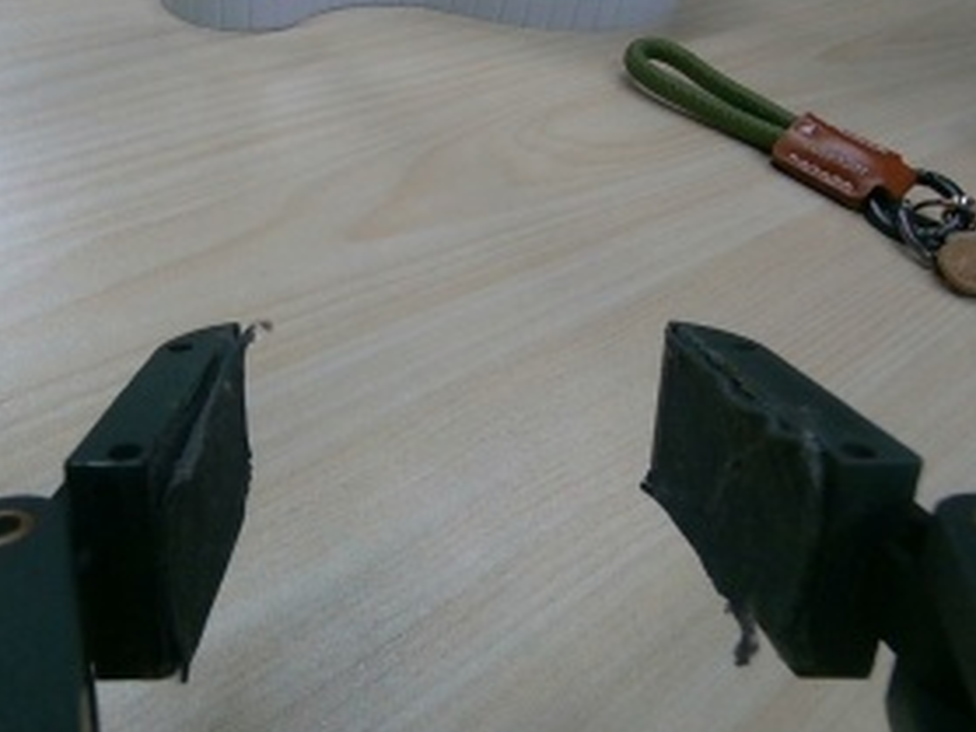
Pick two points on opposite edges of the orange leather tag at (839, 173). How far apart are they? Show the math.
True size ≈ 2.2 cm
Opposite edges: (829, 197), (857, 137)
Apparent size = √((857 - 829)² + (197 - 137)²) = 66 px
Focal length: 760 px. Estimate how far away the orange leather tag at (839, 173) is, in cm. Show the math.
Depth = focal length · true size / apparent size = 760 · 2.2 / 66 = 25.3 cm
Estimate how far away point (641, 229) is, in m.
0.217
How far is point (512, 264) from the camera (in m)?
0.198
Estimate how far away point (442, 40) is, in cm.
28.7
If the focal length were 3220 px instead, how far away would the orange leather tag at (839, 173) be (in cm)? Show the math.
Depth = focal length · true size / apparent size = 3220 · 2.2 / 66 = 107.3 cm
